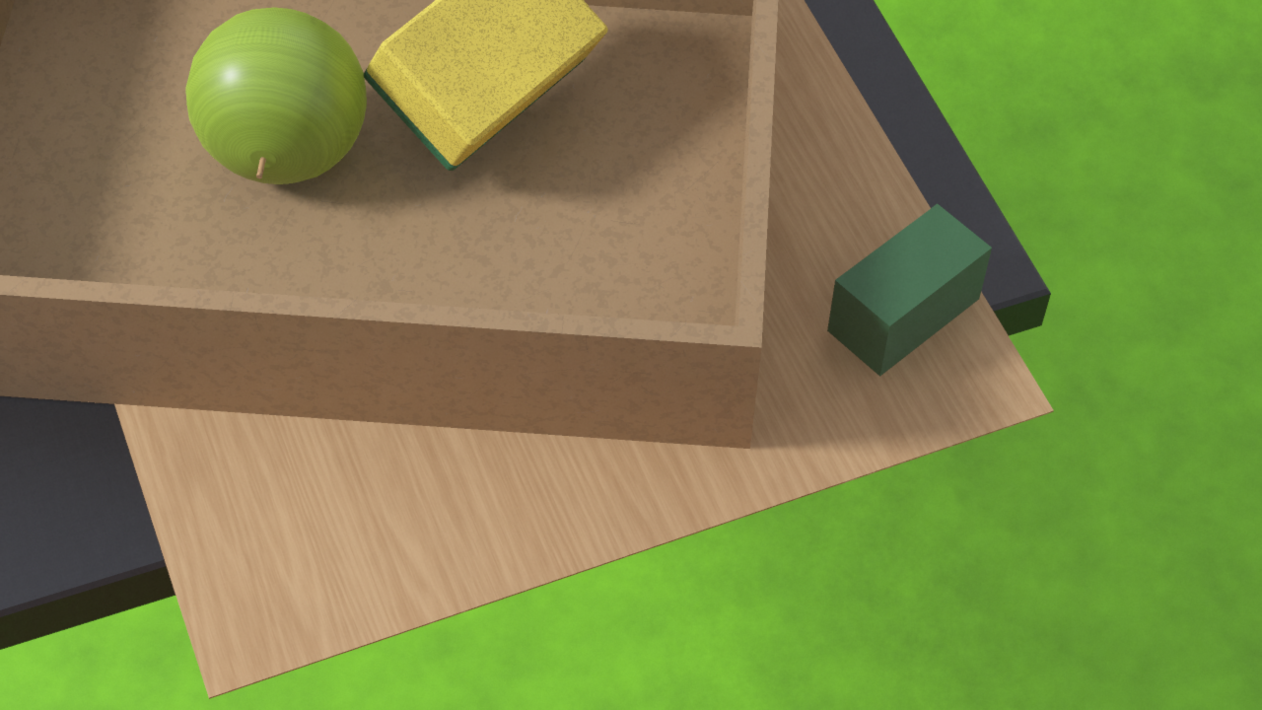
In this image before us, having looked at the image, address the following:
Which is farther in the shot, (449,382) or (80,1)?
(80,1)

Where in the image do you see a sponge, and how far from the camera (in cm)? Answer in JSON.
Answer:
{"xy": [478, 66], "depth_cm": 98.3}

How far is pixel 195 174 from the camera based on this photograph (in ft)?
3.366

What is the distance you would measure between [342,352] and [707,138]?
0.227 meters

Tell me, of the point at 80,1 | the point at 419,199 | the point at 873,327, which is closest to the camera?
the point at 873,327

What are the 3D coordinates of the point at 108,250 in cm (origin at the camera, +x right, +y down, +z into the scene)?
(-23.5, -4.7, 99.9)

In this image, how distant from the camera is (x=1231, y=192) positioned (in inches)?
88.59

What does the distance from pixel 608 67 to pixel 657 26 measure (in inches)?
1.43

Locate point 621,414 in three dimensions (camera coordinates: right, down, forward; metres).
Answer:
(-0.004, 0.025, 0.934)

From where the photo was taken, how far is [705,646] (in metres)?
1.944

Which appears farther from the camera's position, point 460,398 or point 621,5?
point 621,5

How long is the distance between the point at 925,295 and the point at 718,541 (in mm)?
1074

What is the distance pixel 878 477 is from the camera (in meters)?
2.047

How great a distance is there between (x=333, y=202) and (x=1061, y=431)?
47.24 inches

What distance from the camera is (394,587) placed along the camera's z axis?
90.6 cm

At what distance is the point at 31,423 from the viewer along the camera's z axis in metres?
0.950

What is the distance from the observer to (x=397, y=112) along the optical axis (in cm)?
100.1

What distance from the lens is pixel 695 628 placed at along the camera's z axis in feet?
6.410
